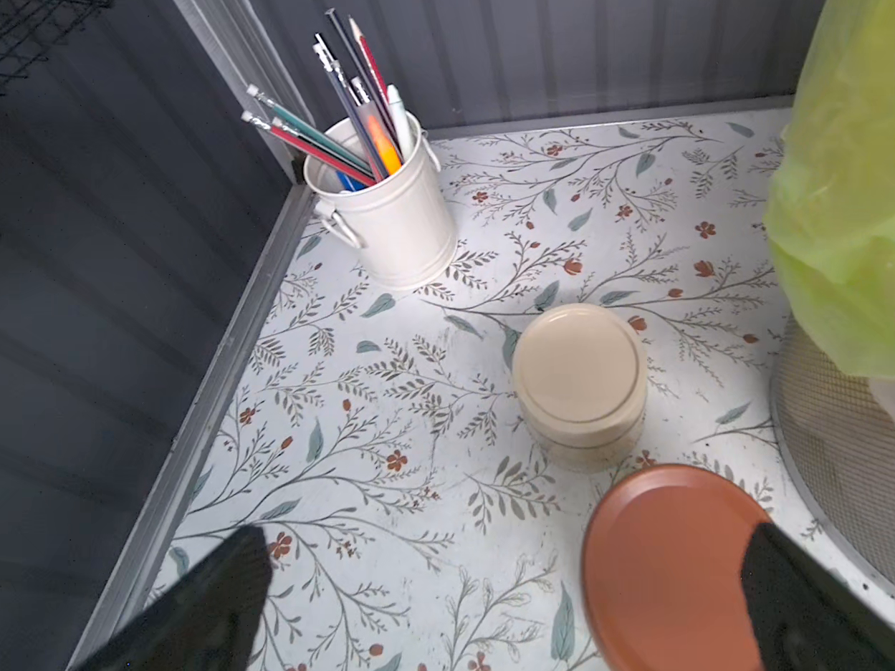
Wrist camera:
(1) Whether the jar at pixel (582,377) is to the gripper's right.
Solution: Yes.
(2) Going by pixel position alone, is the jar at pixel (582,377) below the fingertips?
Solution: No.
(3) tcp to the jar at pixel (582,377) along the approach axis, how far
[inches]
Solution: 6.3
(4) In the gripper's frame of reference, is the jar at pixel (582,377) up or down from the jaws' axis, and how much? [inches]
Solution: down: 3.4
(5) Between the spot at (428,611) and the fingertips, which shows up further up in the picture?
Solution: The fingertips.
